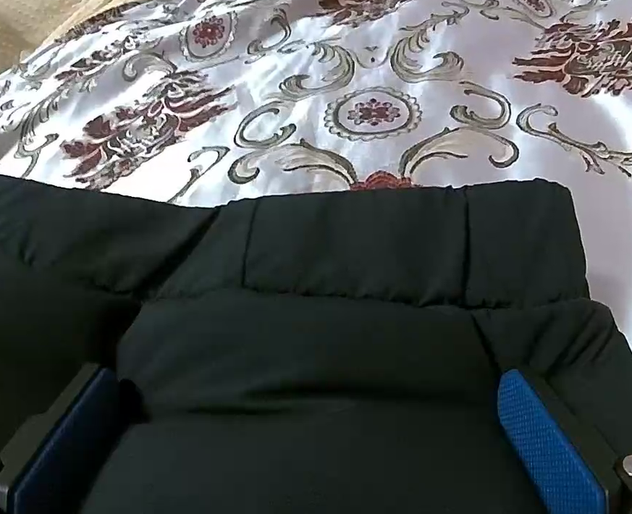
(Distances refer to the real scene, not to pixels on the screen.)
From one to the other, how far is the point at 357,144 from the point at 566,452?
21.3 centimetres

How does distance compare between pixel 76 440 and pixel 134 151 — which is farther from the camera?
pixel 134 151

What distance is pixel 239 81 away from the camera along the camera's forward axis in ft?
1.193

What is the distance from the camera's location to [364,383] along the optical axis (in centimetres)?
11.6

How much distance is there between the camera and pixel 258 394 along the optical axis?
0.116 meters

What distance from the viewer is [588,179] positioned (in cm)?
19.1

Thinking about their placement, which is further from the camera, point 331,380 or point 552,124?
point 552,124

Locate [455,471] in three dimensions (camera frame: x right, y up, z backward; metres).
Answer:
(0.032, -0.049, -0.091)

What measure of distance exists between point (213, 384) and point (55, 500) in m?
0.056

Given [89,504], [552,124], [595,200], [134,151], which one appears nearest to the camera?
[89,504]

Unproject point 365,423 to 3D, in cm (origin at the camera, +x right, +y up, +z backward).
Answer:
(1.3, -4.2, -10.7)

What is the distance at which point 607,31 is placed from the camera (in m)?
0.295

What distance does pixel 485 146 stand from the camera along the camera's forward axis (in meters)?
0.232

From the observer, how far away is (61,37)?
0.634m

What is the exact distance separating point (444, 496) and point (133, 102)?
1.369 feet

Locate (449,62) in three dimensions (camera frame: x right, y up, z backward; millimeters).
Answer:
(107, 153, -318)

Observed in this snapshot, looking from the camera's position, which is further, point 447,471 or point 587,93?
point 587,93

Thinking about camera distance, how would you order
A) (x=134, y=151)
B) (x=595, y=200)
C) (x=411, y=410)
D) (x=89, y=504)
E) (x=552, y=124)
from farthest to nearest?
(x=134, y=151) > (x=552, y=124) > (x=595, y=200) > (x=411, y=410) > (x=89, y=504)

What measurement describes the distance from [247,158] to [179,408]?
18.3cm

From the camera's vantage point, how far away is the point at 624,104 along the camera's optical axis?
217mm

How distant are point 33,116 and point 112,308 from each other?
39.7 cm

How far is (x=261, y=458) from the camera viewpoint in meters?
0.097

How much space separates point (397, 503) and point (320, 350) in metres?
0.049
